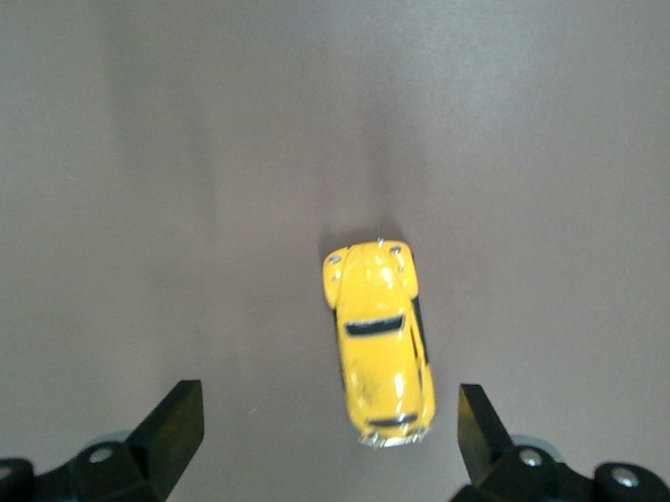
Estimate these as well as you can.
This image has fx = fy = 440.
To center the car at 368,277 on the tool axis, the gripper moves 0.01m right and 0.03m up.
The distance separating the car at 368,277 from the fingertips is 0.06m.
